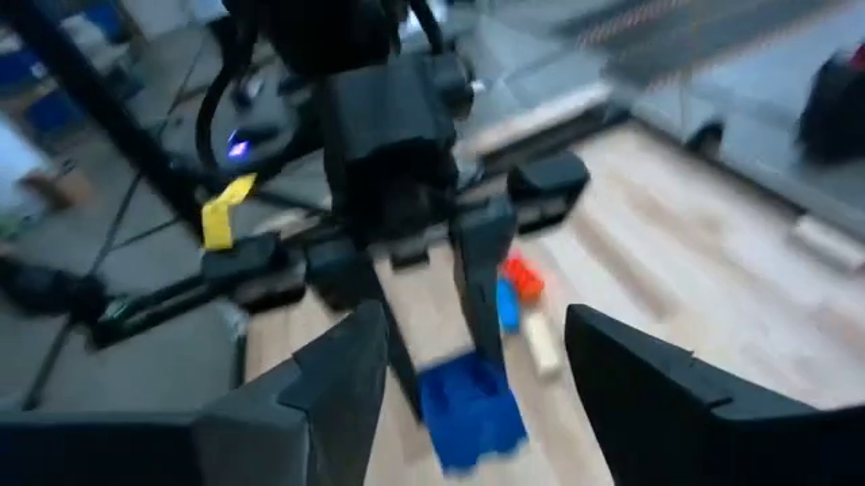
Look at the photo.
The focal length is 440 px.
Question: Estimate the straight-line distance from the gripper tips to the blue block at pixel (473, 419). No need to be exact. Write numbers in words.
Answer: Eighty-five millimetres

